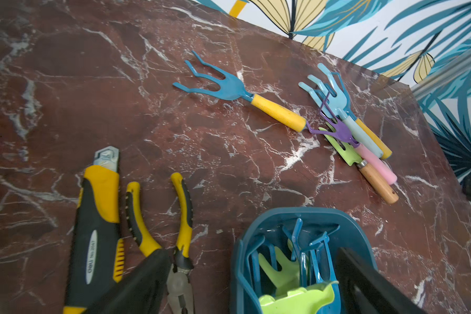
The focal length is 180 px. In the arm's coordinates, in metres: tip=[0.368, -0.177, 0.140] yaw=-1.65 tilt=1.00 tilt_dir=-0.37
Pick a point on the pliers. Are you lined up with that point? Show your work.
Pliers: pixel (179, 288)
Going straight down, the gripper lands at: (205, 253)
Gap right in the image ≈ -0.023 m
Gap up in the image ≈ -0.027 m
Image right, in the arm's axes = (cos(yaw), sin(yaw)) = (cos(-1.65), sin(-1.65)) = (-0.079, -0.997)
Image up, in the arm's axes = (-sin(yaw), cos(yaw)) = (0.997, -0.079)
Move = gap right × image right + gap up × image up = -0.023 × (-0.079, -0.997) + (-0.027) × (0.997, -0.079) = (-0.025, 0.025) m
New position = tip + move = (0.368, -0.177) + (-0.025, 0.025) = (0.343, -0.152) m
Length of the move = √((-0.025)² + 0.025²) = 0.035 m
Lined up (within 0.02 m)? 0.035 ≥ 0.02, so no
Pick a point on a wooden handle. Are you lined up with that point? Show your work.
Wooden handle: pixel (379, 184)
Going straight down, the gripper lands at: (205, 253)
Gap right in the image ≈ 0.305 m
Gap up in the image ≈ 0.106 m
Image right, in the arm's axes = (cos(yaw), sin(yaw)) = (cos(-1.65), sin(-1.65)) = (-0.079, -0.997)
Image up, in the arm's axes = (-sin(yaw), cos(yaw)) = (0.997, -0.079)
Move = gap right × image right + gap up × image up = 0.305 × (-0.079, -0.997) + 0.106 × (0.997, -0.079) = (0.082, -0.312) m
New position = tip + move = (0.368, -0.177) + (0.082, -0.312) = (0.450, -0.489) m
Length of the move = √(0.082² + (-0.312)²) = 0.323 m
Lined up (within 0.02 m)? 0.323 ≥ 0.02, so no
